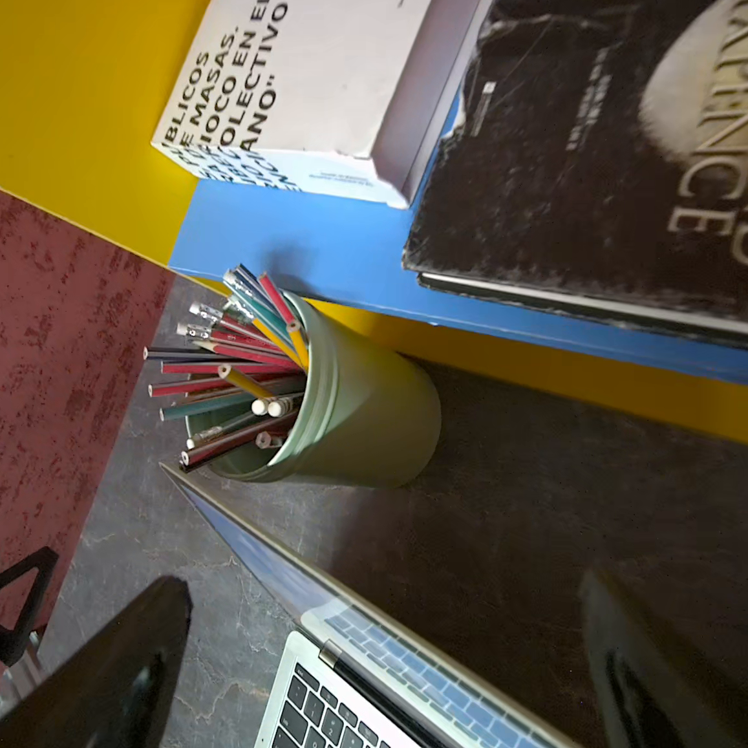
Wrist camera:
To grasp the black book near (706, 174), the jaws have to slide right.
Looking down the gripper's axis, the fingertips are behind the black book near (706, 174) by nine centimetres.
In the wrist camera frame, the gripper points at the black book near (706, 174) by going up.
